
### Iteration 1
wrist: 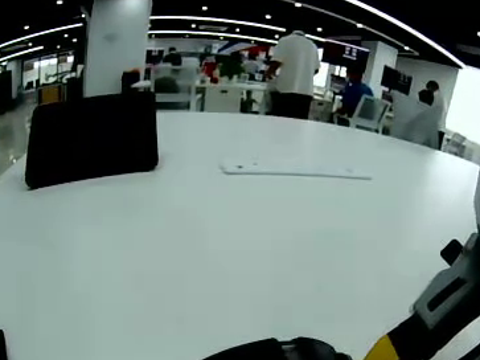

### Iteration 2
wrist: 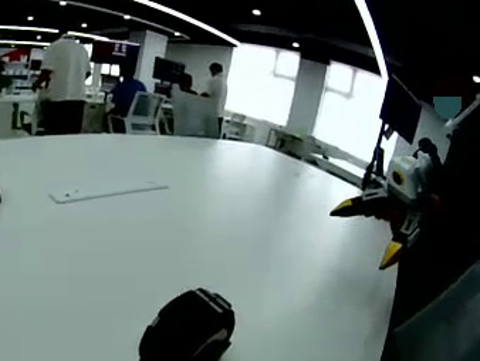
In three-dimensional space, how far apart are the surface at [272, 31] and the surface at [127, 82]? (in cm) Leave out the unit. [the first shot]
345
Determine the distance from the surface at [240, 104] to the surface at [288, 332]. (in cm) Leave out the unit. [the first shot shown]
323
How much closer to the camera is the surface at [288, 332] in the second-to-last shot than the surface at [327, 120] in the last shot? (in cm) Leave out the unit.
538
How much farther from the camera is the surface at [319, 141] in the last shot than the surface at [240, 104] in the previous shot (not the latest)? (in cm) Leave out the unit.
233
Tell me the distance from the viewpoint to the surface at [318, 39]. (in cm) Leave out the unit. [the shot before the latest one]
570
